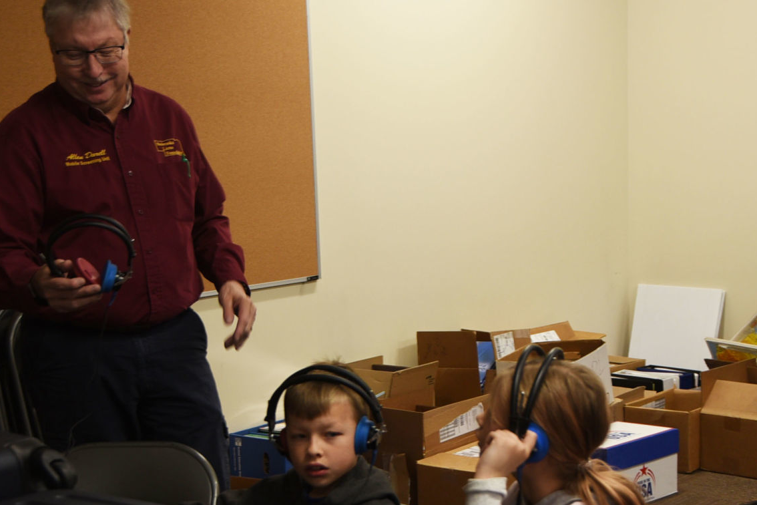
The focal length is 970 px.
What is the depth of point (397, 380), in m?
3.746
